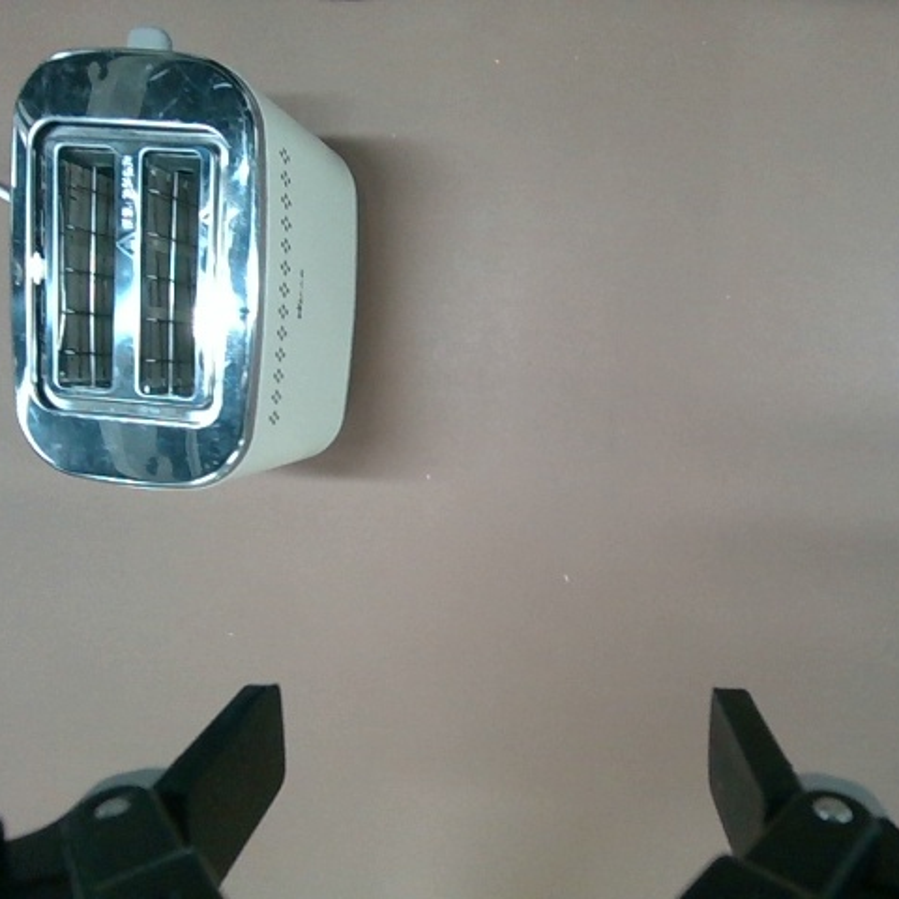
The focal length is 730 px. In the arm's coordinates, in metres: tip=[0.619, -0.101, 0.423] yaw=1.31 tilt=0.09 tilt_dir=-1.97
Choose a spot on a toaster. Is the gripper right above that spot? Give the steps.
Toaster: at (184, 220)
Spot straight below the gripper: (578, 496)
Offset right in the image ≈ -0.237 m
Offset up in the image ≈ 0.192 m
Image right, in the arm's axes = (cos(yaw), sin(yaw)) = (cos(1.31), sin(1.31)) = (0.258, 0.966)
Image up, in the arm's axes = (-sin(yaw), cos(yaw)) = (-0.966, 0.258)
Move = offset right × image right + offset up × image up = -0.237 × (0.258, 0.966) + 0.192 × (-0.966, 0.258) = (-0.247, -0.179) m
New position = tip + move = (0.619, -0.101) + (-0.247, -0.179) = (0.372, -0.280) m
Length of the move = √((-0.247)² + (-0.179)²) = 0.305 m
Lined up (within 0.02 m)? 0.305 ≥ 0.02, so no
